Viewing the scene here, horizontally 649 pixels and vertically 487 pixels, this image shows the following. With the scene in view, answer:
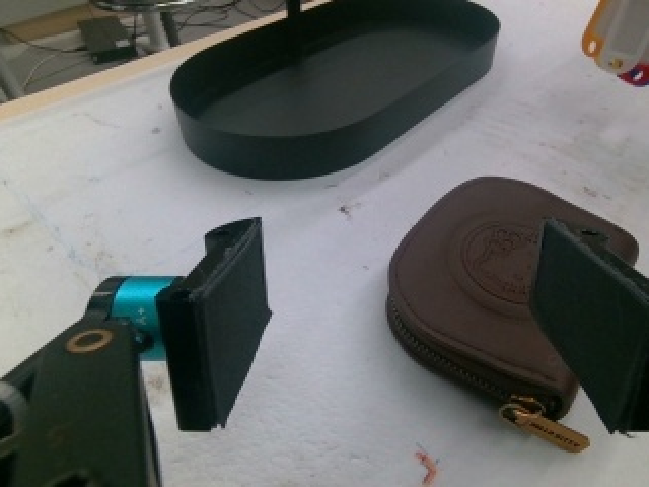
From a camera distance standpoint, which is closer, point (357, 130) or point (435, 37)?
point (357, 130)

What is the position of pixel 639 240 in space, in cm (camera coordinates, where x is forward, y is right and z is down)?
(21.8, 16.7, -0.2)

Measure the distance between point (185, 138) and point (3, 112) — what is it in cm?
16.9

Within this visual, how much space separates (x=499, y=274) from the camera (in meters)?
0.172

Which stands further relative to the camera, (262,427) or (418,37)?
(418,37)

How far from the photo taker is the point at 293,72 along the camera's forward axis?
1.209 ft

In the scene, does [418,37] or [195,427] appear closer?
[195,427]

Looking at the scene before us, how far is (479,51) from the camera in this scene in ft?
1.074

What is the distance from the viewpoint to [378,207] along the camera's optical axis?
0.810 feet

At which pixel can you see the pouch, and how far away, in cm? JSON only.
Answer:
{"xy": [479, 274], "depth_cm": 17.3}

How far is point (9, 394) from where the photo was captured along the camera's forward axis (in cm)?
6.6

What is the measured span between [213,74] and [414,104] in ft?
0.515

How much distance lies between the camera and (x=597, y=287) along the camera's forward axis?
8.0cm

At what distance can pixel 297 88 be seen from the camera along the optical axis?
34.8 centimetres

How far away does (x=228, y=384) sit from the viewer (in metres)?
0.085

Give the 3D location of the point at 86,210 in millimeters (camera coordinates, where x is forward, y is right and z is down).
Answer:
(258, -133, -19)

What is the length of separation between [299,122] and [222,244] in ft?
0.770

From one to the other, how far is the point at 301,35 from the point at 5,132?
23.1cm
